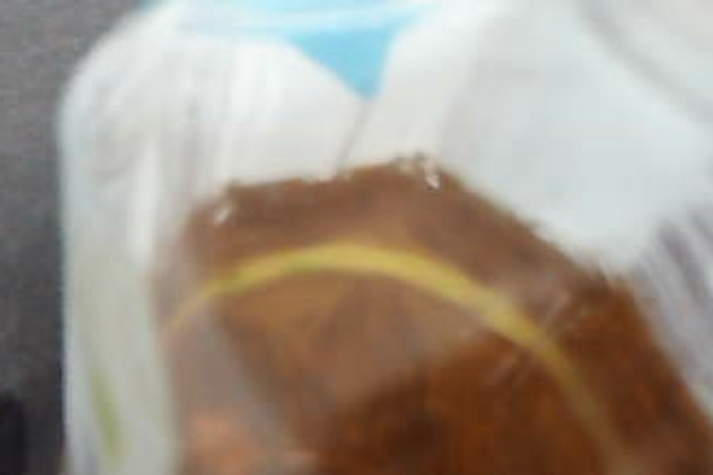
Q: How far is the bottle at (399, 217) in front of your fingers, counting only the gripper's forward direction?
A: 12.5 cm
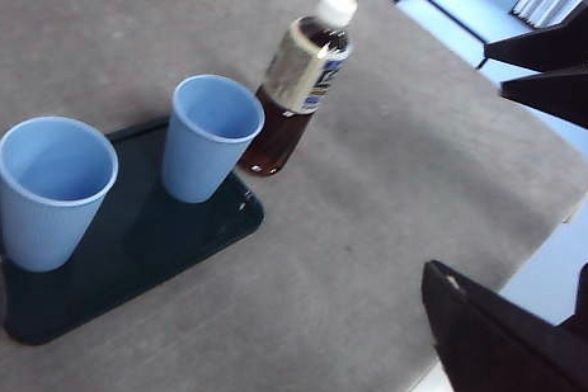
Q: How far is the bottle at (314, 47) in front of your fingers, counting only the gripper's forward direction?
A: 41.3 cm
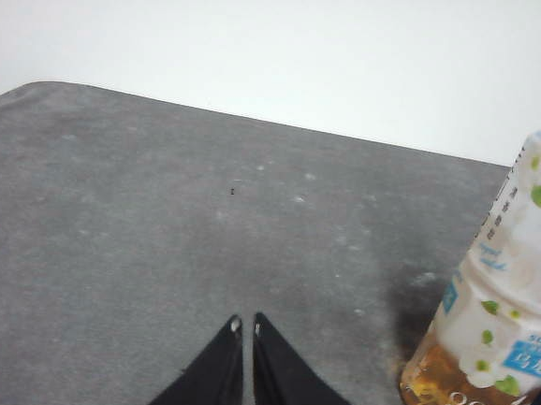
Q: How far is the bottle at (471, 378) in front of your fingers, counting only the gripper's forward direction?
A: 8.2 cm
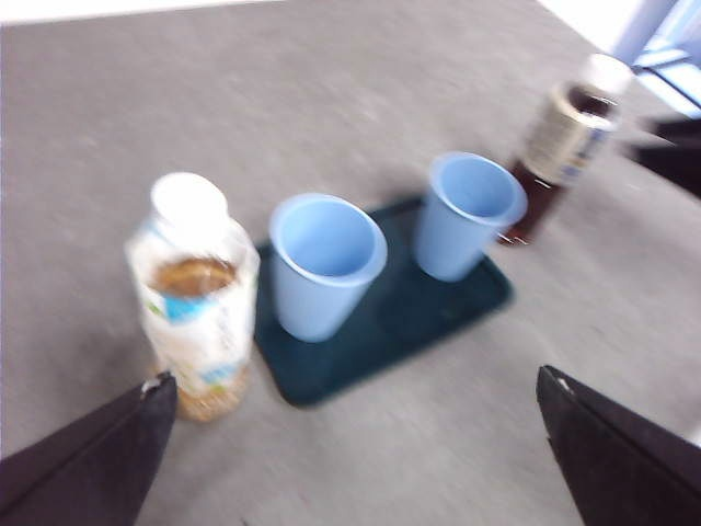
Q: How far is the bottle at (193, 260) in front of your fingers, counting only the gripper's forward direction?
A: 13.8 cm
